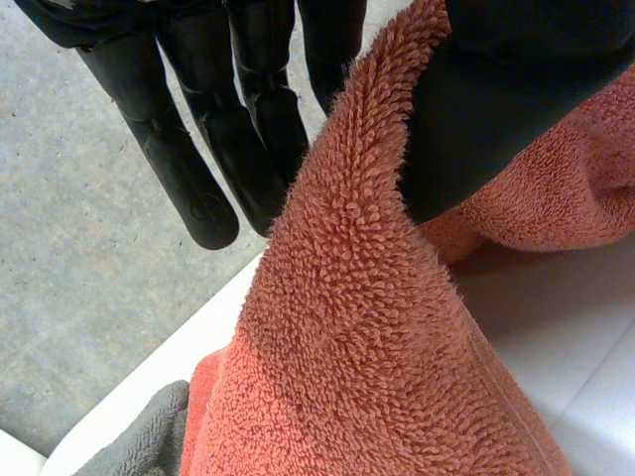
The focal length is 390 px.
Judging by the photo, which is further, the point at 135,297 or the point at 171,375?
the point at 135,297

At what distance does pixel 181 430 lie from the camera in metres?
0.308

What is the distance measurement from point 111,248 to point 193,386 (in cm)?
40.4

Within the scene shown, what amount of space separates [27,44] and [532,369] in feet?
2.211

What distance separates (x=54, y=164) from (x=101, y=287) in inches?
7.40

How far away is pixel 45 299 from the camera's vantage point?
56.0 centimetres

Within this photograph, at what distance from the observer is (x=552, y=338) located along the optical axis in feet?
0.610

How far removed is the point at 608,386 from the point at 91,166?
623mm

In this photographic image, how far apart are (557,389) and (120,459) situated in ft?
0.886

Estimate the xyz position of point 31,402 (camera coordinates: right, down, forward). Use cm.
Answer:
(-42.4, 23.8, 57.0)

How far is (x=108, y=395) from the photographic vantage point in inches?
23.72

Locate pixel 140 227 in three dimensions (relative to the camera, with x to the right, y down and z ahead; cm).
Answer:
(-27.2, -2.1, 59.3)

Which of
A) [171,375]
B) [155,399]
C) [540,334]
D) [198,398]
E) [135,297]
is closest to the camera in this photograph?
[540,334]

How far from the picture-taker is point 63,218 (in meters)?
0.555

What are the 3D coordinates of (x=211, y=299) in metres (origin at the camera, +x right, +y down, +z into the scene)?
(-0.174, 0.096, 0.634)

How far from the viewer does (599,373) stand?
16.1 cm

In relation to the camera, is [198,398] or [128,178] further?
[128,178]

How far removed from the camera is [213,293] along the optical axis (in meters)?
0.644

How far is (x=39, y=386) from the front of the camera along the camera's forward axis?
1.873ft

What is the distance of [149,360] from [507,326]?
0.555m

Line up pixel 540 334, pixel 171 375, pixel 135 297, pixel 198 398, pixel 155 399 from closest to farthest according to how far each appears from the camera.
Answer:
pixel 540 334, pixel 198 398, pixel 155 399, pixel 171 375, pixel 135 297

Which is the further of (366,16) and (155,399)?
(366,16)

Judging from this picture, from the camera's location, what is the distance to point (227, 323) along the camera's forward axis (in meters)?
0.492
